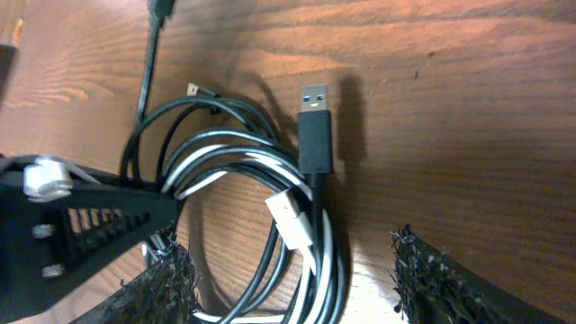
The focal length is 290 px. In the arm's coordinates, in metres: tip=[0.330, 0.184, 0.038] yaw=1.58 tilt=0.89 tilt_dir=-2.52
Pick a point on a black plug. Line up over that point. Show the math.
Black plug: at (314, 139)
Going straight down, the gripper lands at: (336, 261)
Error right in the picture ≈ 0.001 m
Error up in the picture ≈ 0.049 m
Picture right, in the arm's axes = (cos(yaw), sin(yaw)) = (cos(1.58), sin(1.58)) = (-0.009, 1.000)
Picture up, in the arm's axes = (-sin(yaw), cos(yaw)) = (-1.000, -0.009)
Move = error right * picture right + error up * picture up = 0.001 * (-0.009, 1.000) + 0.049 * (-1.000, -0.009) = (-0.049, 0.001) m
Goal = tip + move = (0.330, 0.184) + (-0.049, 0.001) = (0.281, 0.185) m
Length of the move = sqrt((-0.049)^2 + 0.001^2) = 0.049 m
Lined up to begin with (within 0.02 m)? 0.049 >= 0.02, so no
